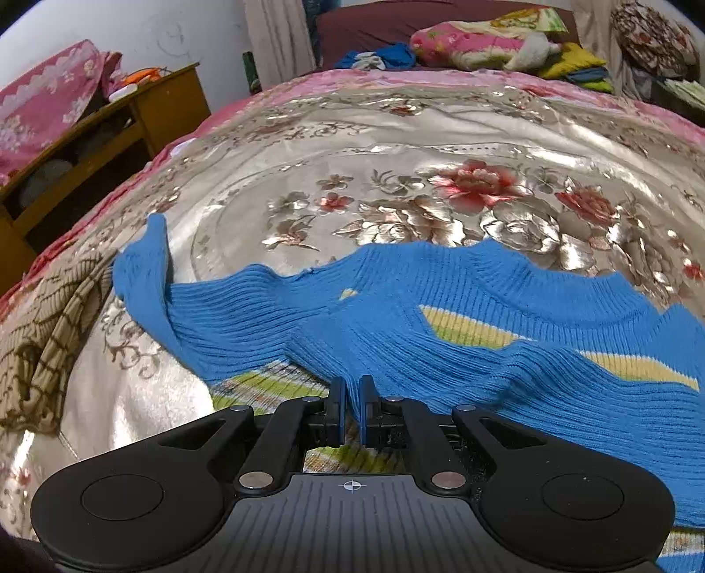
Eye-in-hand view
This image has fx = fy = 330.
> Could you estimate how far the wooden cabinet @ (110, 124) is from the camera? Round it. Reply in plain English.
The camera is separated from the wooden cabinet @ (110, 124) by 84cm.
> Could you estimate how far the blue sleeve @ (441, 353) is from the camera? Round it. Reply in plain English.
The camera is separated from the blue sleeve @ (441, 353) by 16cm.
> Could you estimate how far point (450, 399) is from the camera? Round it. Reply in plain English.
The camera is separated from point (450, 399) by 14cm.
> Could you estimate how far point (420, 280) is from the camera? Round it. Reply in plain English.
The camera is separated from point (420, 280) by 23cm.
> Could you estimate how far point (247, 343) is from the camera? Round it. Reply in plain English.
The camera is separated from point (247, 343) by 21cm.
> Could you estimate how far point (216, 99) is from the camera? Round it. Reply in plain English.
The camera is separated from point (216, 99) by 170cm.
